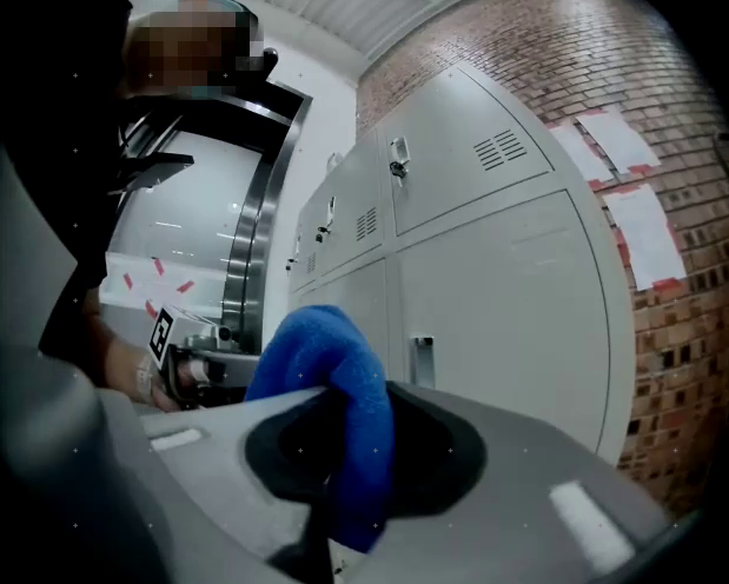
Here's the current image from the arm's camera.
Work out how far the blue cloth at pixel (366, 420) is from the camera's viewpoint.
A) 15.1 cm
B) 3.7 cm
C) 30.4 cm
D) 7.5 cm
D
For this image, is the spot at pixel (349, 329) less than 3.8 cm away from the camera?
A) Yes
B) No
B
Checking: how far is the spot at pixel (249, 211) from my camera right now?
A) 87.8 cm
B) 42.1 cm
A
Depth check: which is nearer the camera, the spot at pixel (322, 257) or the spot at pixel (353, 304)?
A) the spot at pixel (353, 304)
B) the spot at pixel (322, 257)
A
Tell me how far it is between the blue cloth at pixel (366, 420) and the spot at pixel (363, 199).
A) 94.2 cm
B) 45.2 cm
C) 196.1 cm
B
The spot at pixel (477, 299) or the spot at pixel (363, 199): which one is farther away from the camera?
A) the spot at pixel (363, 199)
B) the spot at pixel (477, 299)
A
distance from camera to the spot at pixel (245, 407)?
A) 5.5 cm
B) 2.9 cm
A
